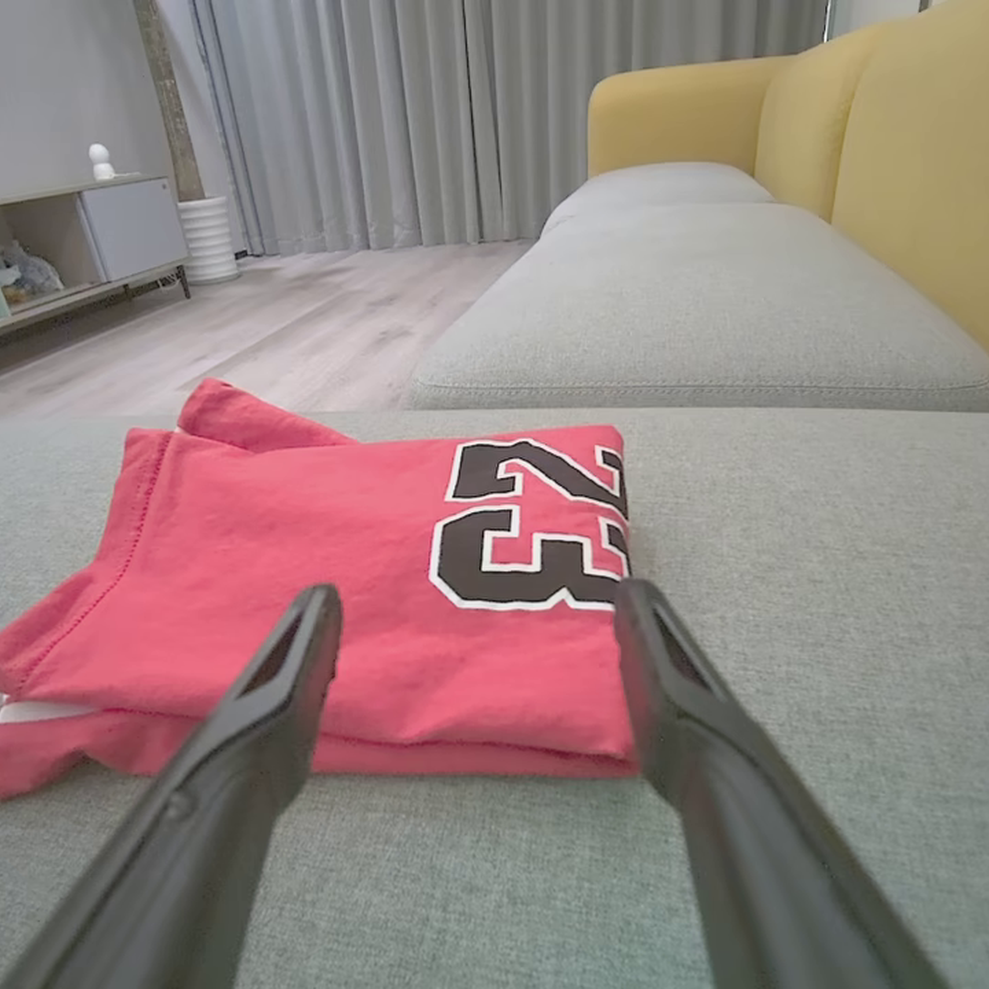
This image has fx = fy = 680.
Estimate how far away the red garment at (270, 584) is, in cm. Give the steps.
Real size ≈ 20.0 cm
Edge pixels: (52, 592), (625, 571)
Apparent size = √((625 − 52)² + (592 − 571)²) = 573 px
Distance = focal length × real size ÷ apparent size = 680 × 20.0 ÷ 573 = 23.7 cm
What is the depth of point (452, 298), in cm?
246.0
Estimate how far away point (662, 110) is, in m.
2.358
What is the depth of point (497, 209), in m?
3.423
